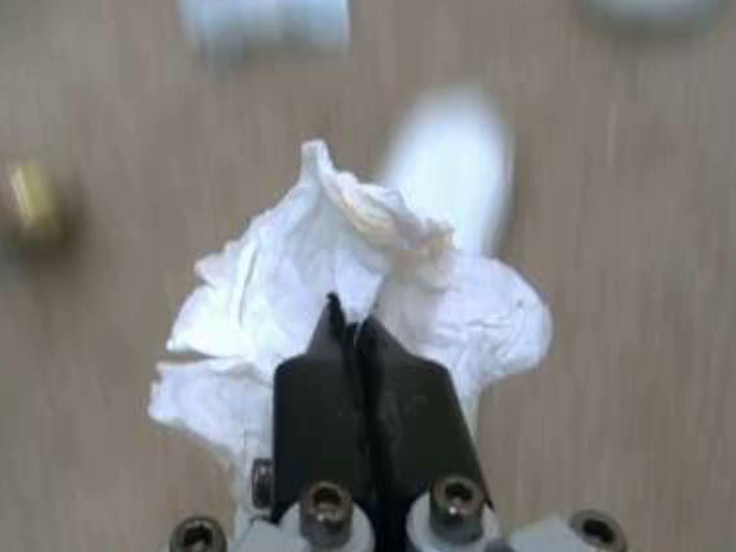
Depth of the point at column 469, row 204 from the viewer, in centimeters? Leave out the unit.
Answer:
39.4
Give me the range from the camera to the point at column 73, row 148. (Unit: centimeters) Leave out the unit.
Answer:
48.5
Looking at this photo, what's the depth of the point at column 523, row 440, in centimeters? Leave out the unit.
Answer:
33.2
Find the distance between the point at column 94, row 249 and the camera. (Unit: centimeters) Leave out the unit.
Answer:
42.1
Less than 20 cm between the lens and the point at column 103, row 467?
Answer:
No.
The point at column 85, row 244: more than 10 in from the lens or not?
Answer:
Yes.
